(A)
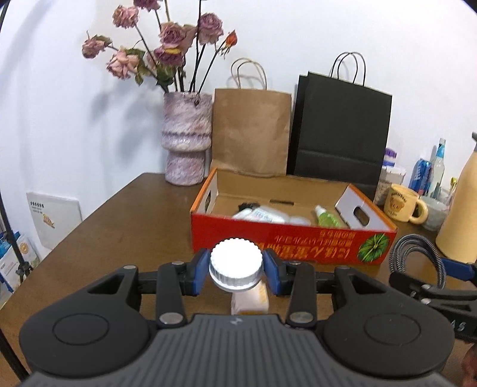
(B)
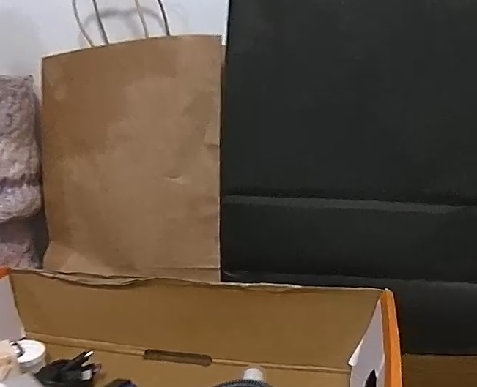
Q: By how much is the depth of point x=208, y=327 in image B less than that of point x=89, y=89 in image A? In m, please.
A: 0.157 meters.
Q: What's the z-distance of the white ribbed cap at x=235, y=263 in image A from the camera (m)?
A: Approx. 0.128 meters.
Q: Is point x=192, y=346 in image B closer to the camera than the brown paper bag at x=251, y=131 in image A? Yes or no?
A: Yes.
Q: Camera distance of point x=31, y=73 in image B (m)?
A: Approx. 0.596 meters.
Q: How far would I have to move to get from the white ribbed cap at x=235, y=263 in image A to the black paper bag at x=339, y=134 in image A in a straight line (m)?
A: Approx. 0.495 meters.
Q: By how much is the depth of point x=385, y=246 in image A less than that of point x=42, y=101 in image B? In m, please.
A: 0.255 meters.
